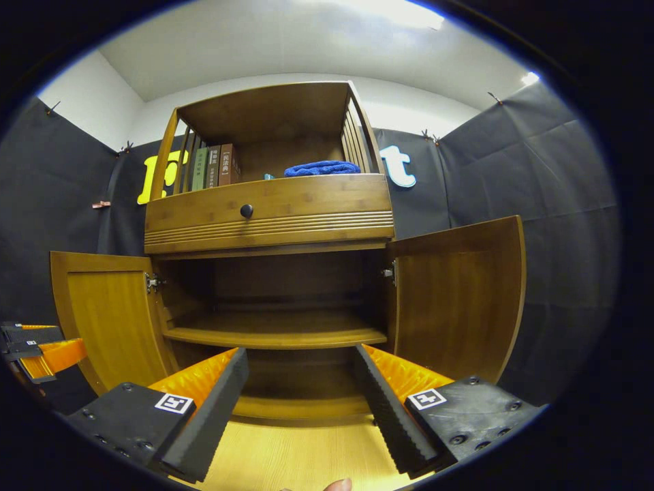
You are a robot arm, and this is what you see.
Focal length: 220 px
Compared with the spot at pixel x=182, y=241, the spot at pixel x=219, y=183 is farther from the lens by 0.271 meters.
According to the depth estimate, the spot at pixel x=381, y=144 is 1.173 meters from the camera.
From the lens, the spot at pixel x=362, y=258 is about 0.838 meters away.
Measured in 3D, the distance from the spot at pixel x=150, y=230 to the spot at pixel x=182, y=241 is 0.103 meters.
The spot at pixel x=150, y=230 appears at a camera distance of 0.387 meters.
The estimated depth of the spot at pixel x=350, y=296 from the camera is 0.892 meters.
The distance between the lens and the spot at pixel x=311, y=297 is 0.871 meters.
